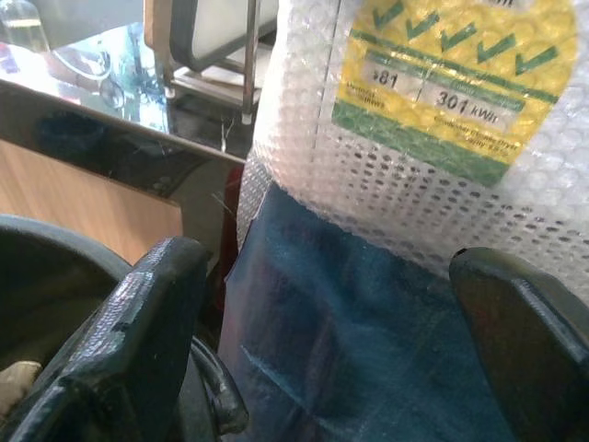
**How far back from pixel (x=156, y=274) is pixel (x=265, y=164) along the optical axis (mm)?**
189 millimeters

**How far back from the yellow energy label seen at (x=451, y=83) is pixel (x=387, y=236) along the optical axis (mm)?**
75 millimeters

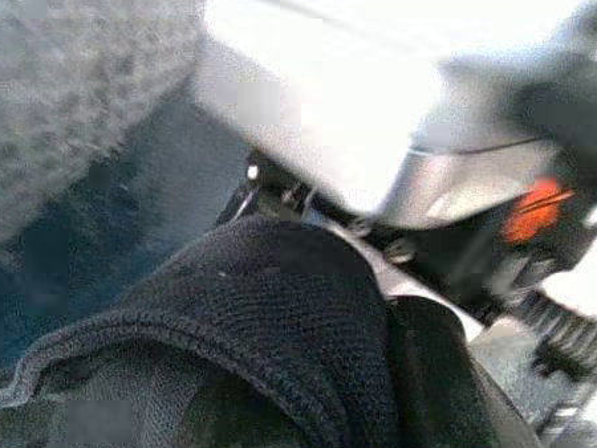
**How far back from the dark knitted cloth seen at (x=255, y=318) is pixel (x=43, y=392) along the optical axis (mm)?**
28 millimeters

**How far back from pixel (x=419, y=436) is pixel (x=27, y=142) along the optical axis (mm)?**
45 millimeters

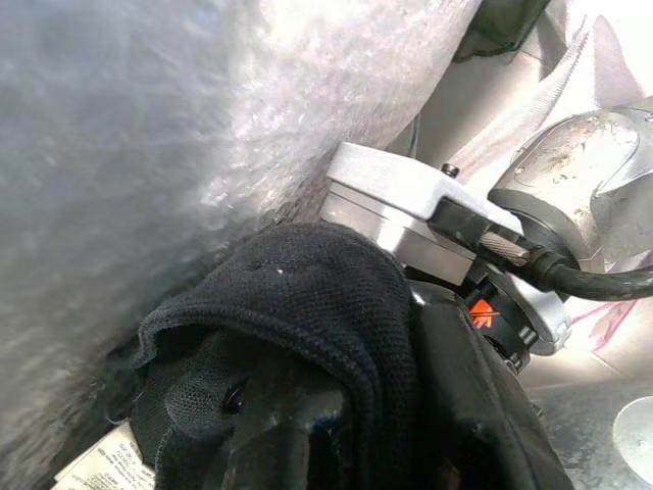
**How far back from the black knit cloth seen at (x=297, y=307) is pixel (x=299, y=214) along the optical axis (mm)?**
60 millimeters

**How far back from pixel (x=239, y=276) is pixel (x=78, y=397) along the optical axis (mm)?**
25 millimeters

